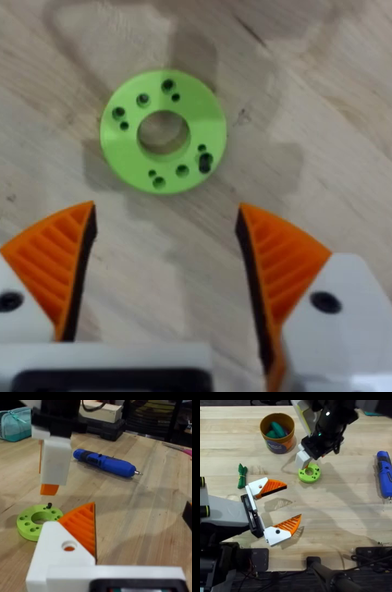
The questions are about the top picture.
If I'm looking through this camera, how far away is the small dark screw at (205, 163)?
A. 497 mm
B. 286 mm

B.

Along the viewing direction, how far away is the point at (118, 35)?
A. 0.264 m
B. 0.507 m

A.

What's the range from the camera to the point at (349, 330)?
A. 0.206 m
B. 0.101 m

B.

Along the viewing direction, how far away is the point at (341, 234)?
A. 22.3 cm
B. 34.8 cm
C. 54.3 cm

B.

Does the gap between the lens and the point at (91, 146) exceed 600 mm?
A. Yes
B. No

B.

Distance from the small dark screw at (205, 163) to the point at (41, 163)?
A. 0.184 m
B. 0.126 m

B.

